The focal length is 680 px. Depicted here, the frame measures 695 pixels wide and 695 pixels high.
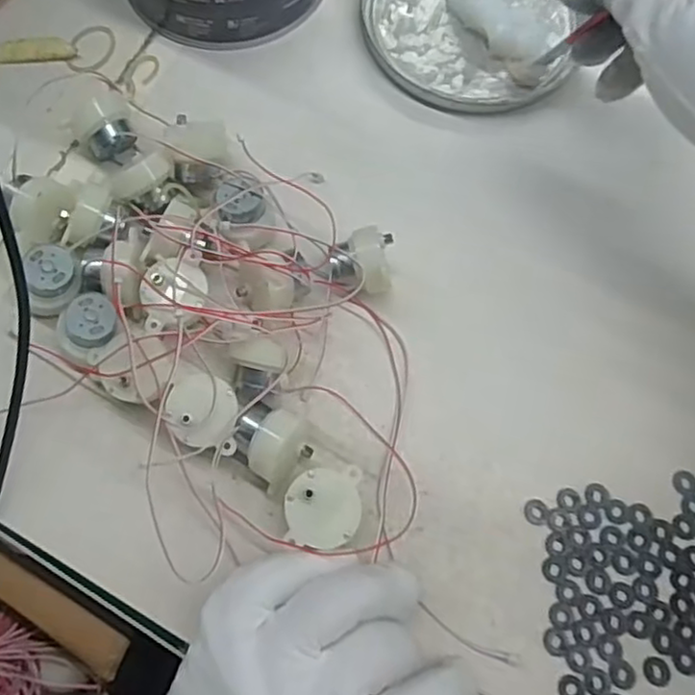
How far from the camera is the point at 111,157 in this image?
1.124 feet

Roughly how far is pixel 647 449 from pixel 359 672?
167mm

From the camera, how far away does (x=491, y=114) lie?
0.38 metres

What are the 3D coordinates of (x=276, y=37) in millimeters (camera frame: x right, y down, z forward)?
(-44, -183, 378)

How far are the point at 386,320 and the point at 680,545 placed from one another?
0.521 ft

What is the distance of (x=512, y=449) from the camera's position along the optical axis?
338mm

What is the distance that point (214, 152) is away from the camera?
327 mm

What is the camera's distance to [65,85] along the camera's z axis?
34.9 cm

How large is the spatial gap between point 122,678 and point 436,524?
17.9cm

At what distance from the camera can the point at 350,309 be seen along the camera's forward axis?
1.107 ft

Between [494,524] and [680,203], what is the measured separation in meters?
0.19

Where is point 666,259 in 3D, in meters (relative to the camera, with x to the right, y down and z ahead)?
(0.153, -0.048, 0.363)

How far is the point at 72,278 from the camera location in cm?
30.9

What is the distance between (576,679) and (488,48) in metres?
0.31

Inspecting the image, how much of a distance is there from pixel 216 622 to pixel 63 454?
107 millimetres

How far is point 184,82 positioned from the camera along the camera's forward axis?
0.37m

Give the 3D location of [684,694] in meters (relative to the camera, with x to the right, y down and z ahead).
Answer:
(0.132, 0.138, 0.324)

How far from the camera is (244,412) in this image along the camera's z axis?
305 mm
